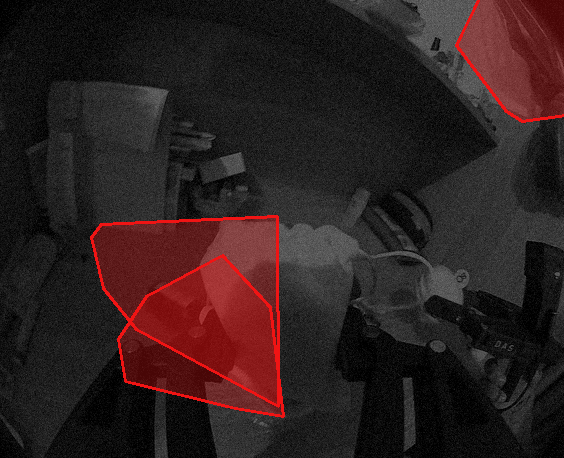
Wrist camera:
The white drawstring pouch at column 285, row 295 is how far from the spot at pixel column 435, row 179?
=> Roughly 0.548 metres
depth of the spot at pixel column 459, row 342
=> Roughly 0.299 metres
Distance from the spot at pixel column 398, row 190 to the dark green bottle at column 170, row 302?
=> Roughly 0.536 metres
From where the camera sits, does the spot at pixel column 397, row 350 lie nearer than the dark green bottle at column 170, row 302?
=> Yep
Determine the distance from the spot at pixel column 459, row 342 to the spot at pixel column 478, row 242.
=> Roughly 0.205 metres
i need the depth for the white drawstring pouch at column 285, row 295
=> Roughly 0.076 metres
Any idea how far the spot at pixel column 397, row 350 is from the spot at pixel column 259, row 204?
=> Roughly 0.308 metres
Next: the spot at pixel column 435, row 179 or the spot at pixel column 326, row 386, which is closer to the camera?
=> The spot at pixel column 326, row 386
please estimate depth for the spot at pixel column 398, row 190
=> Roughly 0.512 metres
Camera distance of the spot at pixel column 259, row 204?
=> Roughly 0.352 metres
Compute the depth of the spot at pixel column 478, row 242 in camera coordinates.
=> Roughly 0.342 metres
